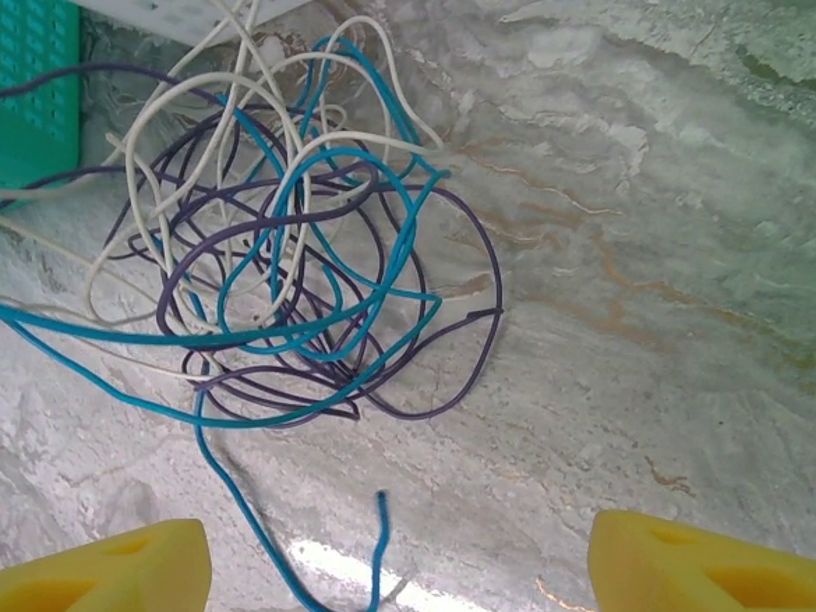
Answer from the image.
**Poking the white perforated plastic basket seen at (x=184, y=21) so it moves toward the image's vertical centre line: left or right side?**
left

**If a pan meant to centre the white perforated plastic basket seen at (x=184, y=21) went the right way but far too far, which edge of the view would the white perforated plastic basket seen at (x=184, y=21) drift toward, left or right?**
right

